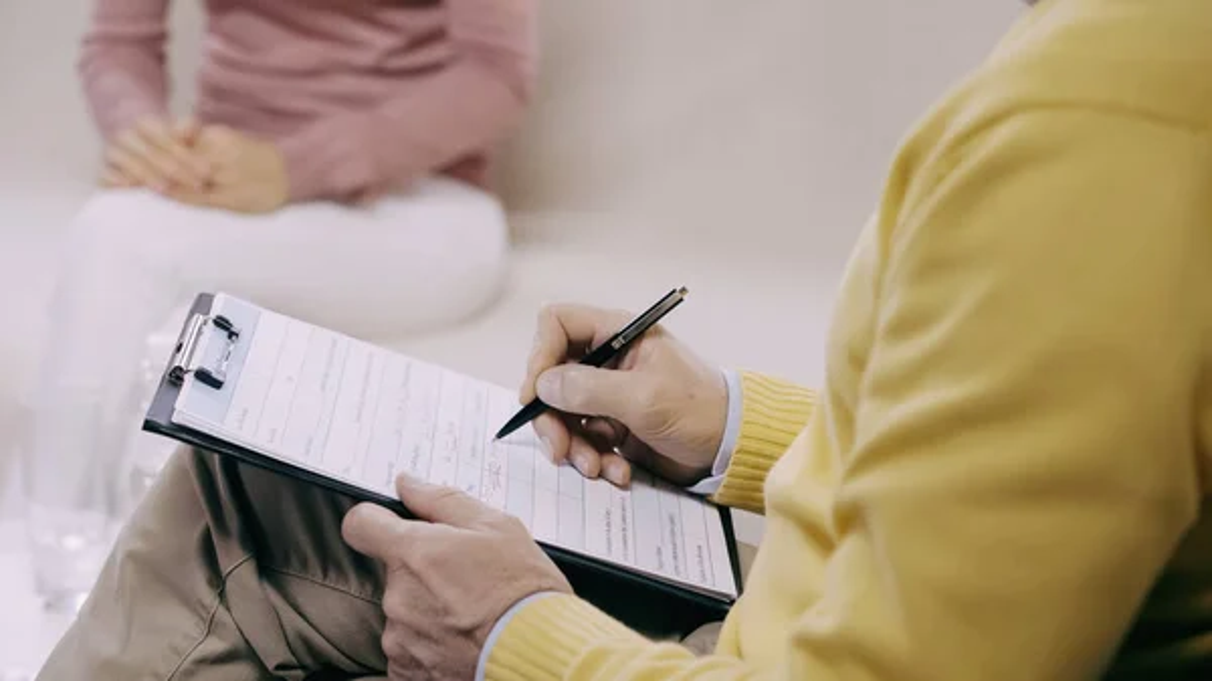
What's the glass of water located at <71, 498>'s width? Answer in a sentence. -> It's about 6.8 cm across.
The black pen width? Tell me briefly. -> Something like 0.9 cm.
How long would the white paper form be if I held it up to a ruler? Answer in a sentence. -> It's 27.6 cm long.
How long would the glass of water located at <71, 498> be if I held it up to a ruler? Tell me briefly. -> close to 14.1 cm
Along its longest axis, how long is the clipboard? Tell me briefly. -> About 29.2 cm.
What is the distance between the camera and the black pen? Tell me briefly. -> 99.7 cm or so.
